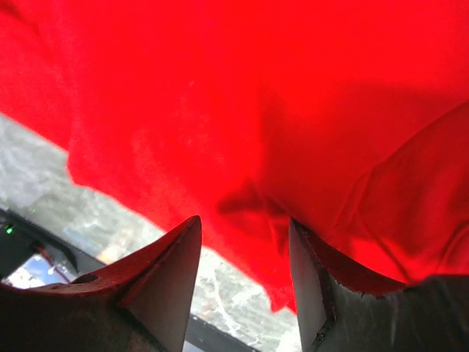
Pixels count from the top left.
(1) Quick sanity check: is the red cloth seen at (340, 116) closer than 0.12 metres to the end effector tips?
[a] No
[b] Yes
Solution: [b] Yes
